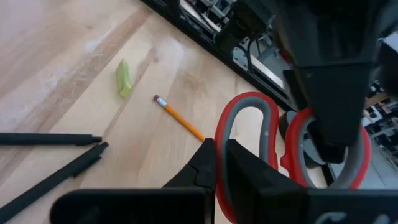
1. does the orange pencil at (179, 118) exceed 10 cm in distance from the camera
Yes.
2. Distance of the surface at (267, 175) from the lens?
Roughly 6.6 cm.
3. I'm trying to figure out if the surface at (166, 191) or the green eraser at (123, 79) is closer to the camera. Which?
It's the surface at (166, 191).
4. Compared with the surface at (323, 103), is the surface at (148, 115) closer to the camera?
No.
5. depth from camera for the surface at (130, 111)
Around 25.1 cm.
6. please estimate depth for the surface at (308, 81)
I'd estimate 9.1 cm.
